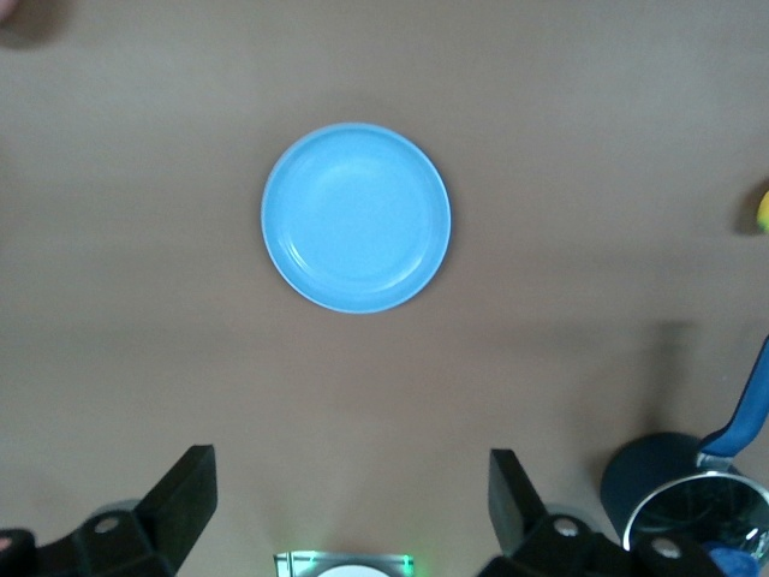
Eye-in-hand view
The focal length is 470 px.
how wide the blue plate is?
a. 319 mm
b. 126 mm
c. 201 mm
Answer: c. 201 mm
